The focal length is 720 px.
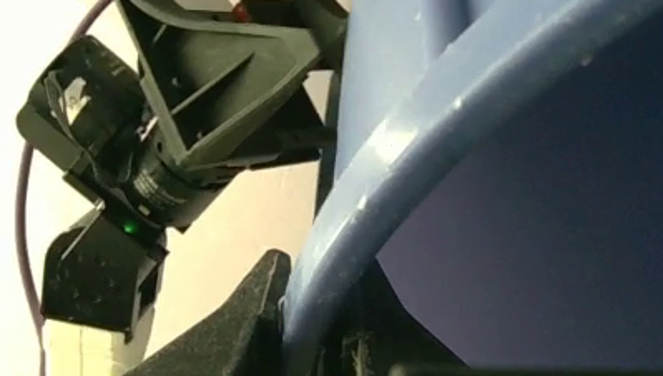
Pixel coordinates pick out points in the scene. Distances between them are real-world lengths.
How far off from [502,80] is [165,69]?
11.00 inches

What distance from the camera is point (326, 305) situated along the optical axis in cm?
9.6

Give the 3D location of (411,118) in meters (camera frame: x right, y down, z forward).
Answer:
(0.009, -0.008, 0.083)

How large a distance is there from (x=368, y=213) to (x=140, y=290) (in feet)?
1.264

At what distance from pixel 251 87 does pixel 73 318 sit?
218 mm

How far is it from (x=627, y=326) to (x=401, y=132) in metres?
0.139

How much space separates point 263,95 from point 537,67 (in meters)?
0.247

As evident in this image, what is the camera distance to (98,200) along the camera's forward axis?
428 mm

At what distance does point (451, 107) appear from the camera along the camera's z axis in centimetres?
7.6

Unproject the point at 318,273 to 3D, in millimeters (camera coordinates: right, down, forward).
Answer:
(-2, 11, 93)

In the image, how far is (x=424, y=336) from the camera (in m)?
0.095

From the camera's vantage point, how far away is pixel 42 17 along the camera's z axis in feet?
3.181

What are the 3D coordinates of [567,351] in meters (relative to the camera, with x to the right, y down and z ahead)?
(0.063, 0.043, 0.190)

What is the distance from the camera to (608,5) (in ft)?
0.212

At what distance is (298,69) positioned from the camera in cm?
29.5

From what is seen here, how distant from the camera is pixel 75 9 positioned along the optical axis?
3.178ft

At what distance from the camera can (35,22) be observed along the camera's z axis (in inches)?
38.15

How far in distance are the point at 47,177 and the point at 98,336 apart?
20.72 inches
